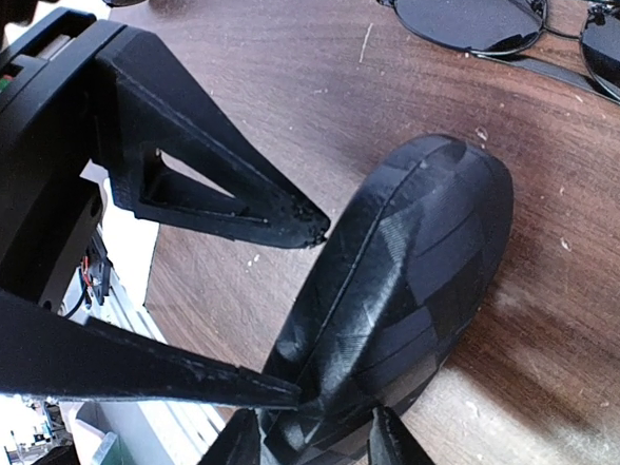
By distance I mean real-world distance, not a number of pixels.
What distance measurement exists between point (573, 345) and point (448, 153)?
0.077m

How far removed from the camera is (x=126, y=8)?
35.2 cm

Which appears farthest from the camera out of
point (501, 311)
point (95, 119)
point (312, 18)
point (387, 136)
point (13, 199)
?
point (312, 18)

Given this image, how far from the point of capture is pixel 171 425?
0.274 m

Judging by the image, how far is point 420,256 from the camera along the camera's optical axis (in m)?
0.068

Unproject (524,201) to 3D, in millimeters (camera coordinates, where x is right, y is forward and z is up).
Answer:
(68, 99, 10)

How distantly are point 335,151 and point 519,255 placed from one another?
8.5 cm

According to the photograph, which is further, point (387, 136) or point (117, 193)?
point (387, 136)

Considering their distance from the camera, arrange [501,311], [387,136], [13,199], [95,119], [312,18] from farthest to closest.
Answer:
[312,18]
[387,136]
[501,311]
[95,119]
[13,199]

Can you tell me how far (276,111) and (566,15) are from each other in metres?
0.136

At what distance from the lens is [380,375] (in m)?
0.079

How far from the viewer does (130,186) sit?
105 millimetres

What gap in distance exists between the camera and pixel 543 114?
92 millimetres

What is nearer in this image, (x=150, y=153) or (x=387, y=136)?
(x=150, y=153)

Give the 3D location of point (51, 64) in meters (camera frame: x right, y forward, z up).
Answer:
(-0.060, 0.062, 0.039)

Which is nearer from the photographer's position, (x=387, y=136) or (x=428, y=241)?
(x=428, y=241)

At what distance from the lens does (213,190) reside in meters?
0.115

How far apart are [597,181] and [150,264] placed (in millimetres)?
297

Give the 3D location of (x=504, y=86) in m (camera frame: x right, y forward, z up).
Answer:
(0.065, 0.100, 0.048)

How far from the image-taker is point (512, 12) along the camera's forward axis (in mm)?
90

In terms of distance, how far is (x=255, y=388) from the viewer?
7.1 cm

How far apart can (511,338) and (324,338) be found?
7.0 centimetres
